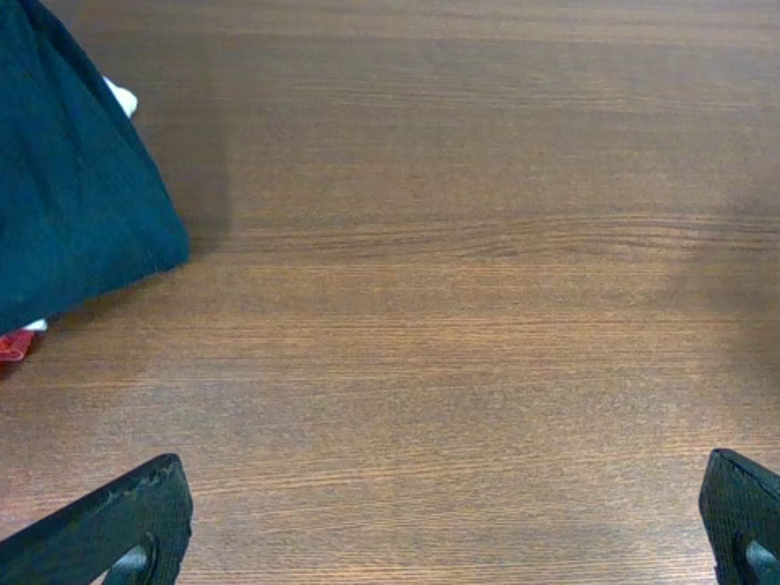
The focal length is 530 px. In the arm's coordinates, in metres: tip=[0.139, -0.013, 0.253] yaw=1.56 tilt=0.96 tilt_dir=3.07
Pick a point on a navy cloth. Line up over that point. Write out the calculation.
Navy cloth: at (56, 225)
Spot straight below the gripper: (411, 550)
Gap right in the image ~ -0.231 m
Gap up in the image ~ 0.176 m
Image right, in the arm's axes = (cos(yaw), sin(yaw)) = (cos(1.56), sin(1.56)) = (0.011, 1.000)
Image up, in the arm's axes = (-sin(yaw), cos(yaw)) = (-1.000, 0.011)
Move = gap right * image right + gap up * image up = -0.231 * (0.011, 1.000) + 0.176 * (-1.000, 0.011) = (-0.179, -0.229) m
New position = tip + move = (0.139, -0.013) + (-0.179, -0.229) = (-0.040, -0.242) m
Distance to move = sqrt((-0.179)**2 + (-0.229)**2) = 0.291 m
Lined up before the move (within 0.02 m)? 0.291 >= 0.02, so no
